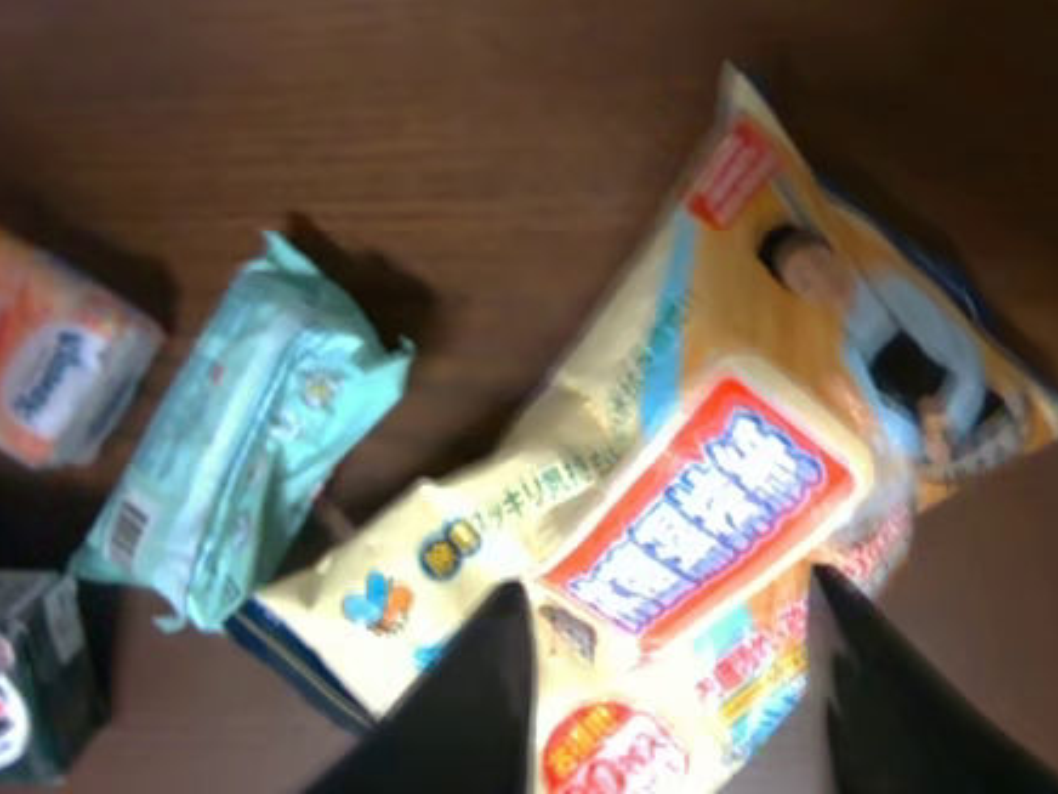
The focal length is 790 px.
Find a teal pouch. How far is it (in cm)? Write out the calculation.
Pixel: (292, 382)
Edges: (151, 586), (345, 295)
Size in the image = sqrt((345 - 151)**2 + (586 - 295)**2) = 350 px
Physical size ~ 10.3 cm
Distance = focal length * physical size / size in the image = 790 * 10.3 / 350 = 23.2 cm
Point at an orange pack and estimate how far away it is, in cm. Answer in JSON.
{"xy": [15, 343], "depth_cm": 23.9}
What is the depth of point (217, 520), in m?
0.225
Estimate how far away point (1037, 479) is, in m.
0.246
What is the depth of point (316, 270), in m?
0.252
